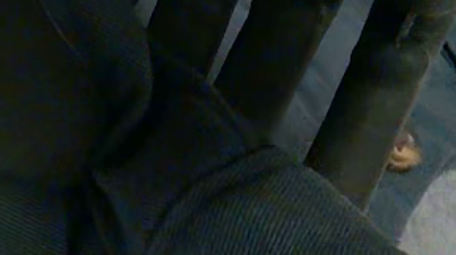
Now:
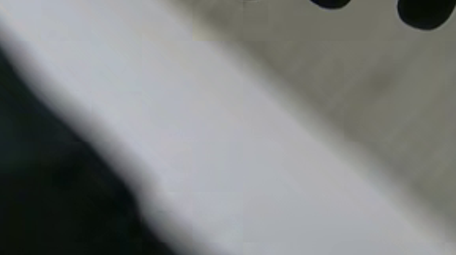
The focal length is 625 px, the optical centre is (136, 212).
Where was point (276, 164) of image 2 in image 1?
out of view
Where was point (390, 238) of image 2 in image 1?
out of view
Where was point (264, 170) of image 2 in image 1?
out of view
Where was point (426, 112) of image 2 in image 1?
out of view
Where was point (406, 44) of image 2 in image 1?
out of view
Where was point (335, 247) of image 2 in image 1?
out of view
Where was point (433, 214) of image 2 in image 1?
out of view
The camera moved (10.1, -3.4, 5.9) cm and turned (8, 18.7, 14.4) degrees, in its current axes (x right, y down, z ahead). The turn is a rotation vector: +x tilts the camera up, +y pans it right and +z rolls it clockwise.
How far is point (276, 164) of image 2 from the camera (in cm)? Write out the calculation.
Same point in image 1: out of view, so can't triangulate
Depth ≈ 48.0 cm
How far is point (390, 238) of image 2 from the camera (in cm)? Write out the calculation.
Same point in image 1: out of view, so can't triangulate
Depth ≈ 50.3 cm
